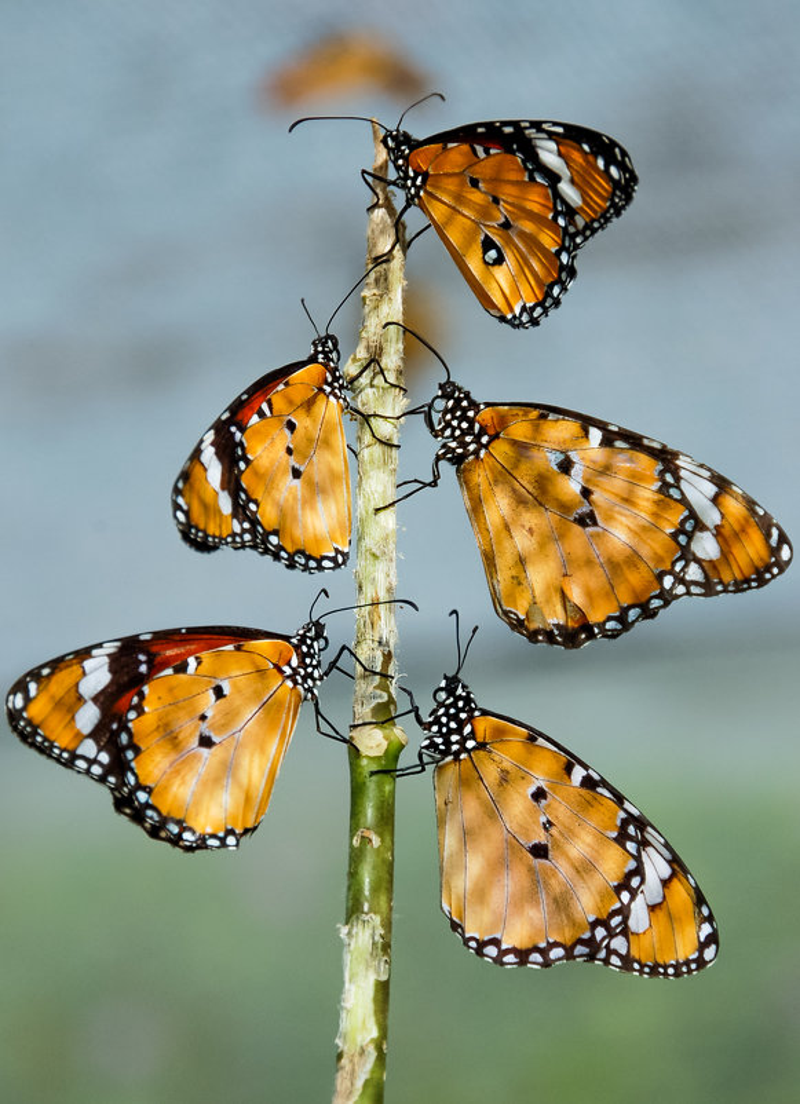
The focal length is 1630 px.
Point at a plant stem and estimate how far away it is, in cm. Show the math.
Location: (369, 684)
Opposite edges: (362, 1097), (376, 127)
Span in pixels = sqrt((376 - 362)^2 + (1097 - 127)^2) = 970 px
True span ≈ 9.7 cm
Distance from the camera = focal length * true span / span in pixels = 1630 * 9.7 / 970 = 16.3 cm
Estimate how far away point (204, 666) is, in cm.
18.5
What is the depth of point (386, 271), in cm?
17.5
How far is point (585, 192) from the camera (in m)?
0.181
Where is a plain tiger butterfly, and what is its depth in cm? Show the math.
Location: (594, 518)
Opposite edges: (409, 413), (767, 581)
Span in pixels = sqrt((767 - 409)^2 + (581 - 413)^2) = 395 px
True span ≈ 4.3 cm
Distance from the camera = focal length * true span / span in pixels = 1630 * 4.3 / 395 = 17.7 cm
